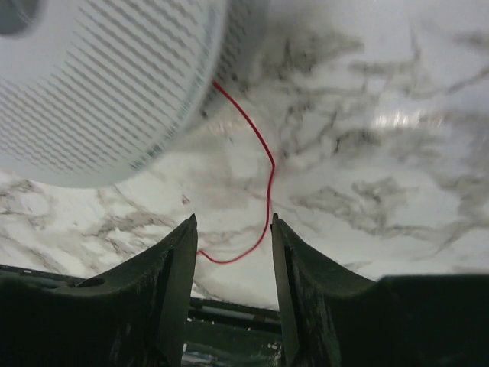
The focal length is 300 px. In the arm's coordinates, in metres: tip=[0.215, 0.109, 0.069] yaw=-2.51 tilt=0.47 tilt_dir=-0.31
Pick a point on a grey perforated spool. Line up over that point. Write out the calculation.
Grey perforated spool: at (104, 78)
Going straight down, the gripper lands at: (263, 172)
Error right in the image ~ -0.051 m
Error up in the image ~ 0.069 m
Image right, in the arm's axes = (cos(yaw), sin(yaw)) = (cos(-2.51), sin(-2.51)) = (-0.807, -0.590)
Image up, in the arm's axes = (-sin(yaw), cos(yaw)) = (0.590, -0.807)
Move = error right * image right + error up * image up = -0.051 * (-0.807, -0.590) + 0.069 * (0.590, -0.807) = (0.082, -0.026) m
Target = tip + move = (0.215, 0.109) + (0.082, -0.026) = (0.297, 0.083) m
Length of the move = sqrt(0.082**2 + (-0.026)**2) = 0.086 m
Lined up before the move (within 0.02 m)? 0.086 >= 0.02, so no
